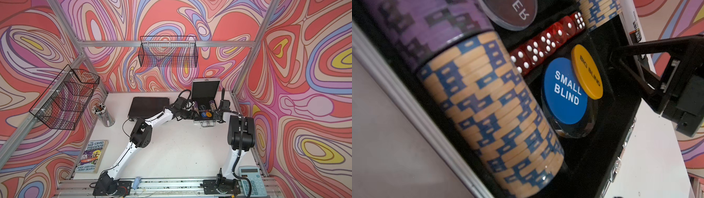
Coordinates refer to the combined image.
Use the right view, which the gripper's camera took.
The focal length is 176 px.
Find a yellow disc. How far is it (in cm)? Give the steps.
Pixel: (588, 72)
Endpoints: (575, 45), (598, 98)
Span in pixels = sqrt((598 - 575)^2 + (98 - 45)^2) = 58 px
Real span: about 4.7 cm
Distance from the camera = focal length * real span / span in pixels = 176 * 4.7 / 58 = 14.3 cm
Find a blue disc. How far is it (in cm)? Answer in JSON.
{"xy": [565, 92], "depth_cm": 13.4}
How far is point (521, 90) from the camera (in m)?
0.088
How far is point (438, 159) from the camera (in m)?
0.092
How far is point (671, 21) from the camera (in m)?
0.344
